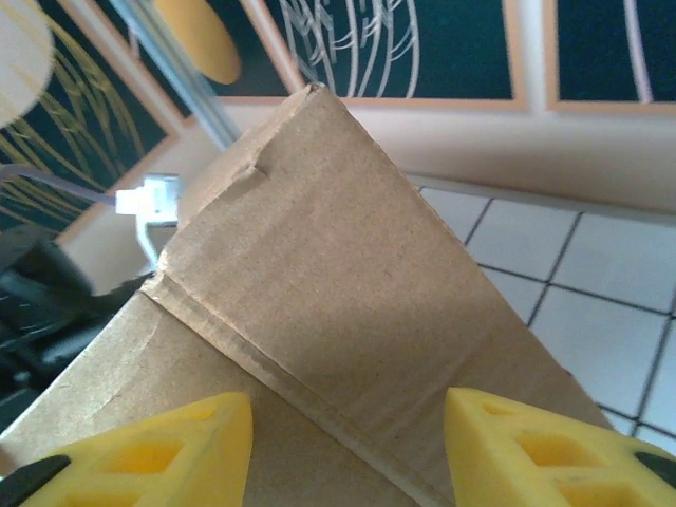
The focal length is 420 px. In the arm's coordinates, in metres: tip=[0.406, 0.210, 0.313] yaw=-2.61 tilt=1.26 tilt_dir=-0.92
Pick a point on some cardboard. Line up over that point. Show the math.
Cardboard: pixel (343, 306)
Spot straight below the gripper: (356, 422)
Gap right in the picture ≈ 0.006 m, ignoring height (the point only appears left of the landing spot because of the viewpoint)
Gap up in the picture ≈ 0.018 m
Picture right, in the arm's axes = (cos(yaw), sin(yaw)) = (cos(-2.61), sin(-2.61)) = (-0.862, -0.507)
Picture up, in the arm's axes = (-sin(yaw), cos(yaw)) = (0.507, -0.862)
Move = gap right × picture right + gap up × picture up = 0.006 × (-0.862, -0.507) + 0.018 × (0.507, -0.862) = (0.004, -0.019) m
Target = tip + move = (0.406, 0.210) + (0.004, -0.019) = (0.410, 0.191) m
Distance to move = √(0.004² + (-0.019)²) = 0.019 m
Lined up before moving (within 0.02 m)? 0.019 < 0.02, so yes
